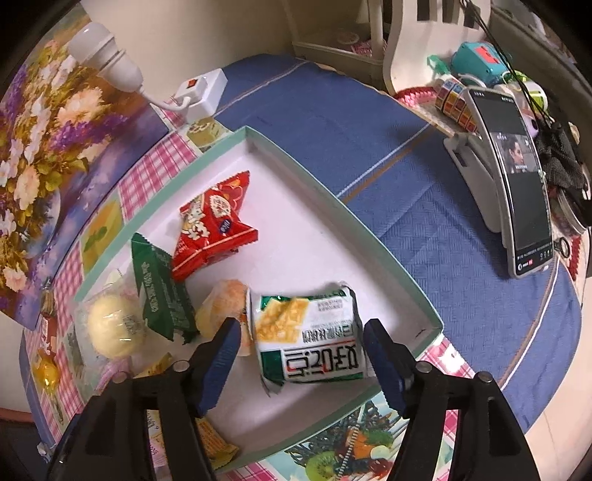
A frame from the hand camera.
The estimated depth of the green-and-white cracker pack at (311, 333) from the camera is 12.4 cm.
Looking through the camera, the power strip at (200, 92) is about 22.3 cm away.
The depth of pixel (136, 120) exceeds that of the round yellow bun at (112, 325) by 8.6 cm.
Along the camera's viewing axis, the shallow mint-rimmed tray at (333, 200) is 14.9 cm out.
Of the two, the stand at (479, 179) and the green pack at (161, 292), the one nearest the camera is the green pack.
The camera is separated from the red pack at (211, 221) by 14.2 cm.
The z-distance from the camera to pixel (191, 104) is 23.2 cm.
